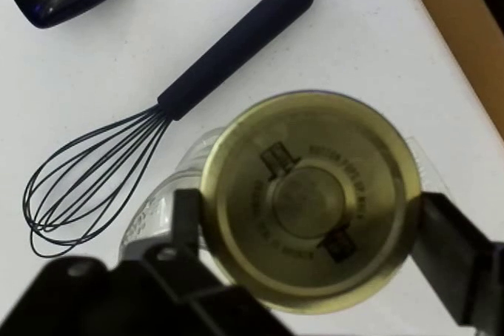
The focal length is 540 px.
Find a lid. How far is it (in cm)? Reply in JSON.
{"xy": [310, 182], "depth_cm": 15.4}
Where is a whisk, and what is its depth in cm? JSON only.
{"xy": [86, 178], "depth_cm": 41.8}
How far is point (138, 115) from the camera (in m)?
0.386
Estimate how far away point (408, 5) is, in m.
0.345
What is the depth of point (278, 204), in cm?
15.5
